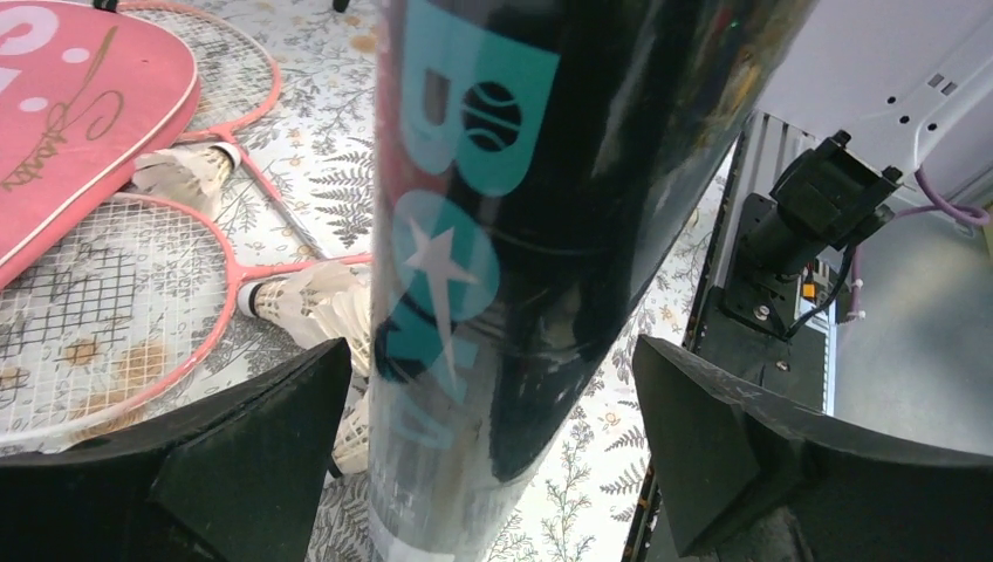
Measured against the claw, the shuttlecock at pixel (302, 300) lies left.
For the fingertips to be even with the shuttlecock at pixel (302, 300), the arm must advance 12.8 centimetres.
